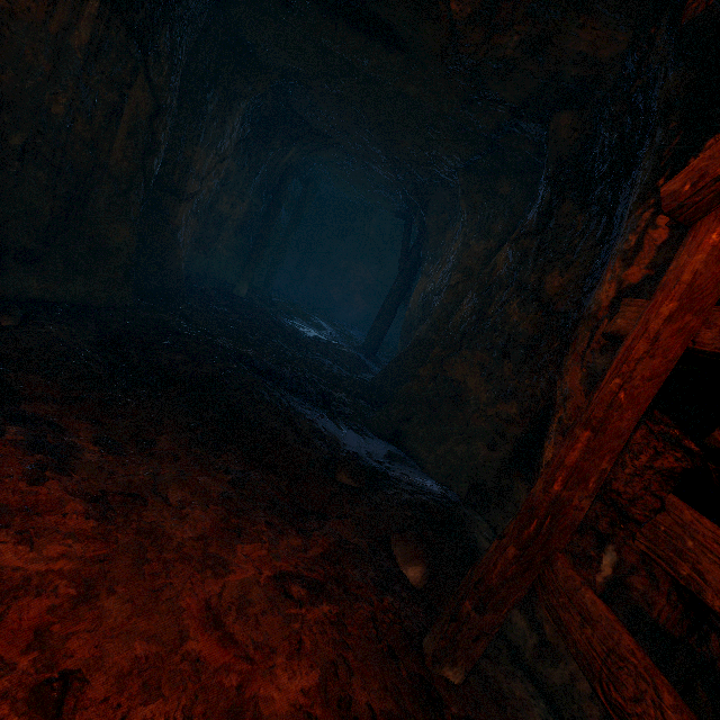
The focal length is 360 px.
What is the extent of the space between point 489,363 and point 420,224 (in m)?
6.44

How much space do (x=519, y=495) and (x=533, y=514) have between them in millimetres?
1824

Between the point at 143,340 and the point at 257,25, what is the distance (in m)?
4.96

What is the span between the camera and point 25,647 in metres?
1.38

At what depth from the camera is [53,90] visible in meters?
3.45

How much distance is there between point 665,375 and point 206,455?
313 cm

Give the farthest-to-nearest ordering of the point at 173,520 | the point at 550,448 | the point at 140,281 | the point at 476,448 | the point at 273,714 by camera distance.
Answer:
the point at 140,281, the point at 476,448, the point at 550,448, the point at 173,520, the point at 273,714

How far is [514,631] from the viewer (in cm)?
263

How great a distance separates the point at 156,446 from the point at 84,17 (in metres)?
4.00

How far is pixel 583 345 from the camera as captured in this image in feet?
9.12

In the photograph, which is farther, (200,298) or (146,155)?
(200,298)

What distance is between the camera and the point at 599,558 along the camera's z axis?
2.31 metres

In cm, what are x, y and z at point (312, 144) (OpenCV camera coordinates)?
(-122, -550, 919)

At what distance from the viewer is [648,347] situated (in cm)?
160

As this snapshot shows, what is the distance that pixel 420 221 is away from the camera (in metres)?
9.66

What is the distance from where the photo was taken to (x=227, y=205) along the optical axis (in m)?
8.55

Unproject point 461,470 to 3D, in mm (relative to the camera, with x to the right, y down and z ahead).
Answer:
(1158, 1260, 4094)

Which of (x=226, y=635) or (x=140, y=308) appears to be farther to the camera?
(x=140, y=308)

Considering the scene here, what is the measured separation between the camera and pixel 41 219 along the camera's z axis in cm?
392

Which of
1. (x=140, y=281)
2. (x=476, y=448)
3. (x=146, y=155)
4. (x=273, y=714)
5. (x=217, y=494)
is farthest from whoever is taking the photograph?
(x=140, y=281)

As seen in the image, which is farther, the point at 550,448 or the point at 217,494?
the point at 550,448

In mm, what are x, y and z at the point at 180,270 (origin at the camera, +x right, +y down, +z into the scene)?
(-3277, -1633, 6574)

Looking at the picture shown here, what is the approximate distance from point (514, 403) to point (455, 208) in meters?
5.89
